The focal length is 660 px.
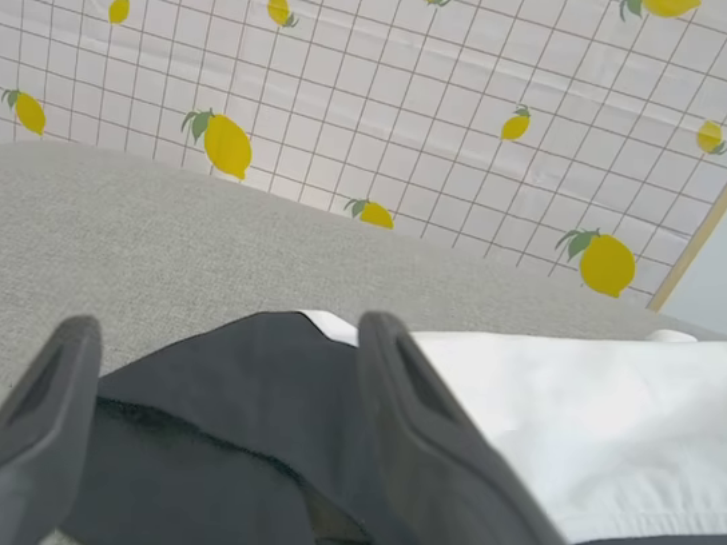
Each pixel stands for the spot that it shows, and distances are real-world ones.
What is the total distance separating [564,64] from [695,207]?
0.28 meters

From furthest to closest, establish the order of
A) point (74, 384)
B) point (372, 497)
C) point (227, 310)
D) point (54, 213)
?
point (54, 213), point (227, 310), point (372, 497), point (74, 384)

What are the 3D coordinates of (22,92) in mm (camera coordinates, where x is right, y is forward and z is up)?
(-541, 964, 296)

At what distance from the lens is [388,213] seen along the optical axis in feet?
3.38

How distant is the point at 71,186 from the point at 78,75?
642 mm

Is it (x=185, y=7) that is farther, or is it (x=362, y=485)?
(x=185, y=7)

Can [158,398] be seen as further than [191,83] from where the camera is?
No

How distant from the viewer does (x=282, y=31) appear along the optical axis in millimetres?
919

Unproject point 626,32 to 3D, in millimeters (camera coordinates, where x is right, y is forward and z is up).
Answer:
(322, 919, 303)

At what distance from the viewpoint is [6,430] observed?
76 millimetres

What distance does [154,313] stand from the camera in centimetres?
31.6

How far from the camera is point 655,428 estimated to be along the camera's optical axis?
0.959 ft

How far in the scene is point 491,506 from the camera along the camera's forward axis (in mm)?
74

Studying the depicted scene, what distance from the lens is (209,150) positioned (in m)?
1.00

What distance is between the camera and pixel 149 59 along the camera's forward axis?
93.8 centimetres

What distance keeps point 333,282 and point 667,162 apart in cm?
74.2

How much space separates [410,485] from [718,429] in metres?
0.25

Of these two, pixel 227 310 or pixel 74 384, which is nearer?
pixel 74 384

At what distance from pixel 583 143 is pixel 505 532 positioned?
97.4 cm

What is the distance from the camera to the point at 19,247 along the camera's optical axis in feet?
1.09

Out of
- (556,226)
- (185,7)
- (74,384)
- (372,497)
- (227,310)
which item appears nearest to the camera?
(74,384)

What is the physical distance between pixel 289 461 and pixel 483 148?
823mm

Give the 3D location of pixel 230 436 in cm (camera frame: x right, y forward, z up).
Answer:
(-4.6, 22.8, -5.8)
